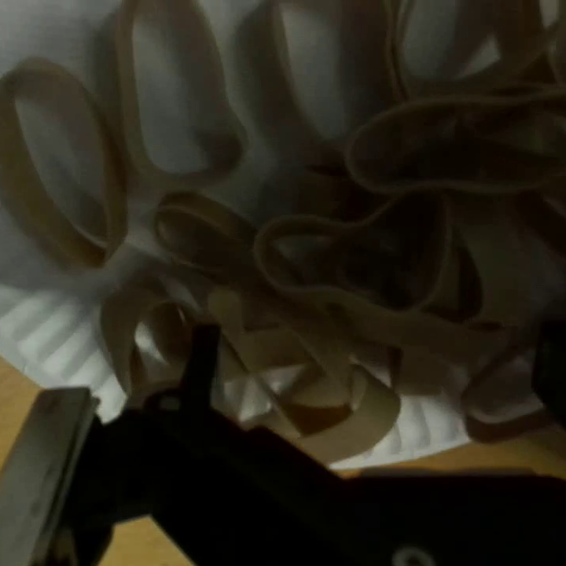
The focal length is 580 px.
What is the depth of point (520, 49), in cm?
14.2
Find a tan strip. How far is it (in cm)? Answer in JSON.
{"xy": [32, 207], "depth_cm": 16.2}
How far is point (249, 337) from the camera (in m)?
0.163
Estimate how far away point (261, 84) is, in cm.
14.9
